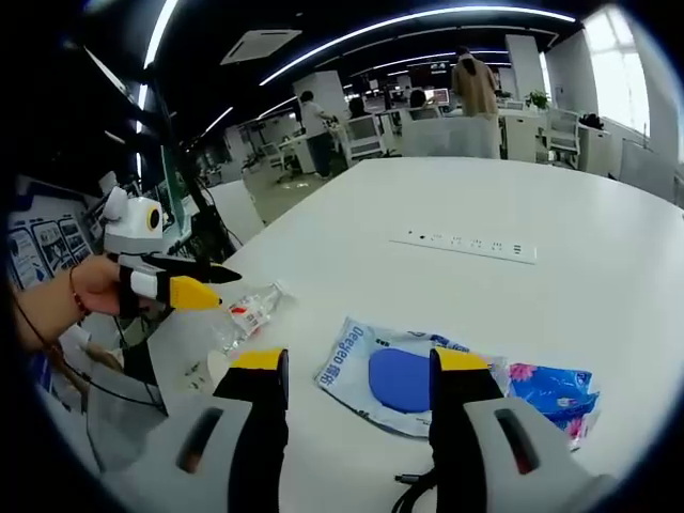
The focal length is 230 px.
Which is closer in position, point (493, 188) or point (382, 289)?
point (382, 289)

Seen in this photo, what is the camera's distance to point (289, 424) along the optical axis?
211 mm

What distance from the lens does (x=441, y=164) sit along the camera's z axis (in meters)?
0.794

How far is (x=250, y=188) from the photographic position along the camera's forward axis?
14.135 feet

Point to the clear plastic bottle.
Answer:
[248, 314]

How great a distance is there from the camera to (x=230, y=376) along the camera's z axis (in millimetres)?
69

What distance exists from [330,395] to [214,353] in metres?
0.192

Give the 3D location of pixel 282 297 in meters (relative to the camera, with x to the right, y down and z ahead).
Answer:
(-0.138, 0.094, 0.413)

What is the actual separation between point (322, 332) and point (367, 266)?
0.155 metres

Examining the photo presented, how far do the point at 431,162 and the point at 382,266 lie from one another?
2.041 feet

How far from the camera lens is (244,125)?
4406 mm

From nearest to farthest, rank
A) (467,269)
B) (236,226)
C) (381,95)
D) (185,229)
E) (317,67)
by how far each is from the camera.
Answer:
(467,269)
(185,229)
(236,226)
(381,95)
(317,67)

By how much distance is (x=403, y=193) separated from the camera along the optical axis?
25.23 inches

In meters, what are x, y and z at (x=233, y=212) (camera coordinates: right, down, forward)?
(-1.126, -0.347, 1.871)

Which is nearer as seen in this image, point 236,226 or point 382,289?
point 382,289

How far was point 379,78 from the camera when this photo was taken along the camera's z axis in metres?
2.664

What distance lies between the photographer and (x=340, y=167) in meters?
3.719

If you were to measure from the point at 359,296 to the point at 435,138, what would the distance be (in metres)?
0.910

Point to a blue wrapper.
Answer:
(550, 390)
